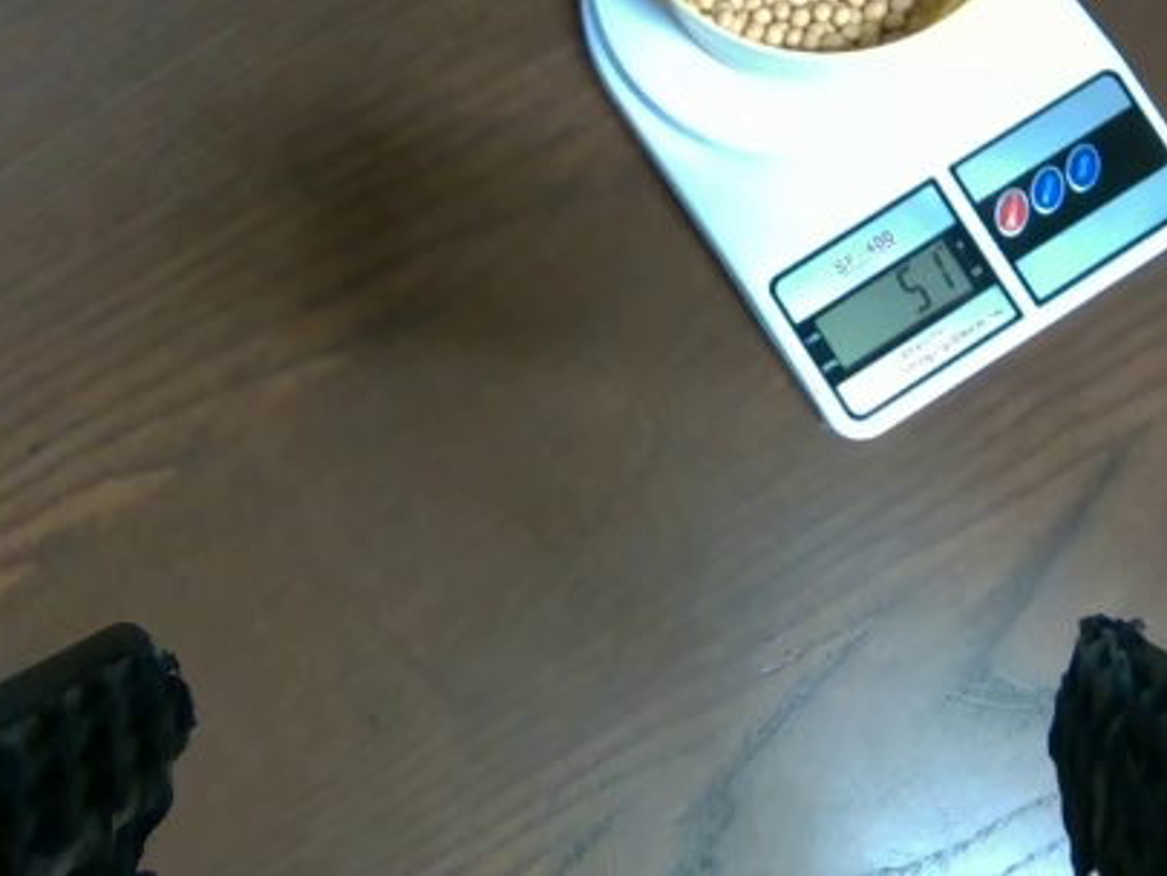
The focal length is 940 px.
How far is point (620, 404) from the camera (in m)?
0.33
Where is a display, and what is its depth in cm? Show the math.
Location: (923, 283)
Edges: (827, 345), (957, 264)
Span in pixels = sqrt((957 - 827)^2 + (345 - 264)^2) = 153 px
Actual span ≈ 5.2 cm
Depth = focal length * actual span / span in pixels = 940 * 5.2 / 153 = 31.9 cm
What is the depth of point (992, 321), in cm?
31.0
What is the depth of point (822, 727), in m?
0.30
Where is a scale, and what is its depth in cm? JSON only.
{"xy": [929, 197], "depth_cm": 31.2}
